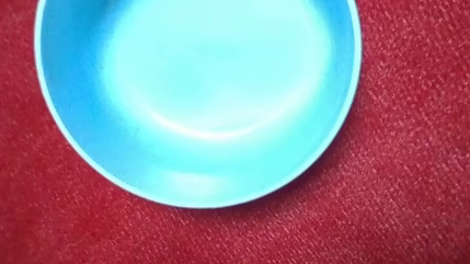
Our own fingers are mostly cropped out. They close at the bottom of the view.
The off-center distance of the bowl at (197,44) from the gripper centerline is 0.9 cm to the left.
